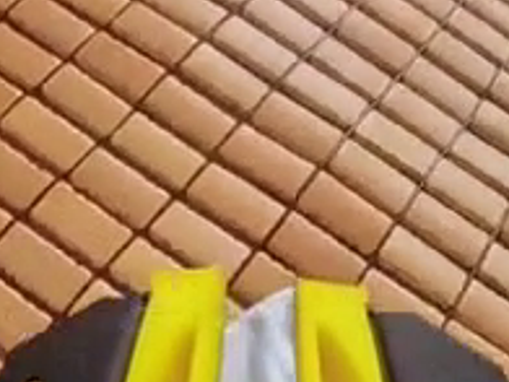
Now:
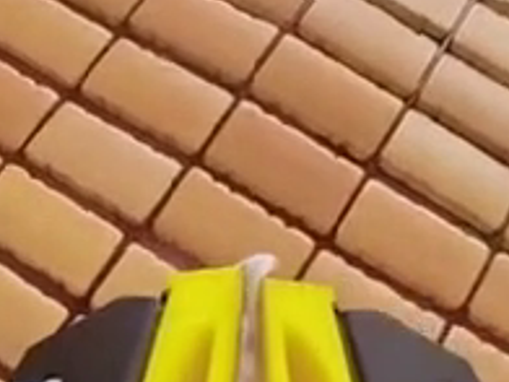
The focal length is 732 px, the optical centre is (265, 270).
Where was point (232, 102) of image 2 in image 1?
[284, 212]
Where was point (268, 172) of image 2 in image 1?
[306, 258]
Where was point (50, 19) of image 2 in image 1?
[165, 144]
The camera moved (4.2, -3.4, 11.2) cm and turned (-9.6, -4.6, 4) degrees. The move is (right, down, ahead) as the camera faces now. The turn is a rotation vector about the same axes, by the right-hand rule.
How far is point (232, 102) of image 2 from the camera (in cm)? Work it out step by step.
Match in image 1: (284, 212)
Lens distortion: small
Corrected for the turn = (284, 212) rotated by (9.6, 4.6, -4) degrees = (336, 82)
Shift in x = 336 - 232 = 104 px
Pixels from centre = 336 - 265 = 71 px
Depth = (focal length · move right - pixels from centre · move ahead) / shift = (732 · 4.2 - 71 · 11.2) / 104 = (3074.4 - 795.2) / 104 = 2279.2 / 104 = 21.9 cm
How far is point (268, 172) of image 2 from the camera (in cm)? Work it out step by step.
Match in image 1: (306, 258)
Lens distortion: small
Corrected for the turn = (306, 258) rotated by (9.6, 4.6, -4) degrees = (361, 128)
Shift in x = 361 - 268 = 93 px
Pixels from centre = 361 - 265 = 96 px
Depth = (focal length · move right - pixels from centre · move ahead) / shift = (732 · 4.2 - 96 · 11.2) / 93 = (3074.4 - 1075.2) / 93 = 1999.2 / 93 = 21.5 cm
